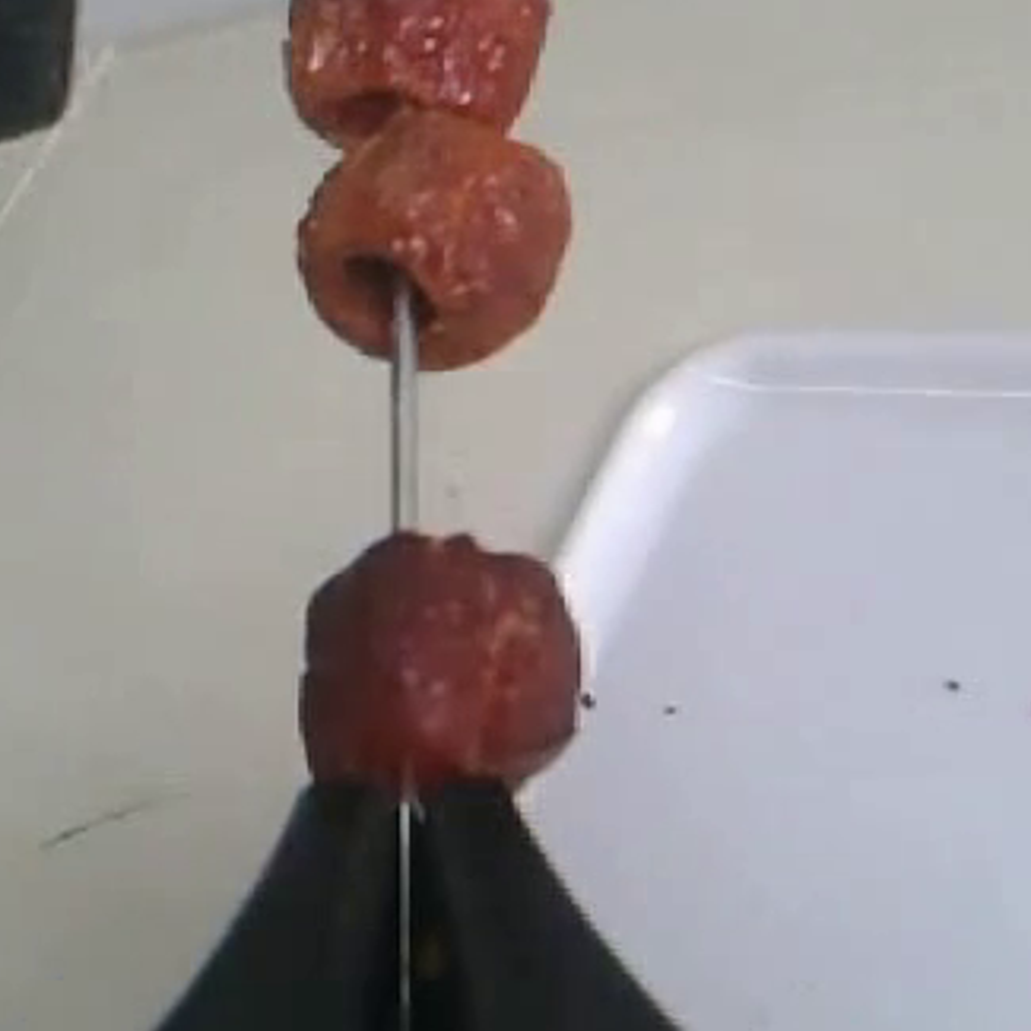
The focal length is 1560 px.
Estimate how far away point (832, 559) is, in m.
0.326
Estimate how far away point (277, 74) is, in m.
0.680
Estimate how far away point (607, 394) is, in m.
0.408
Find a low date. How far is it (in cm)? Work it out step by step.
Location: (442, 661)
Edge pixels: (440, 537), (440, 785)
Apparent span = 785 − 537 = 248 px
Physical span ≈ 1.8 cm
Distance = focal length × physical span / apparent span = 1560 × 1.8 / 248 = 11.3 cm
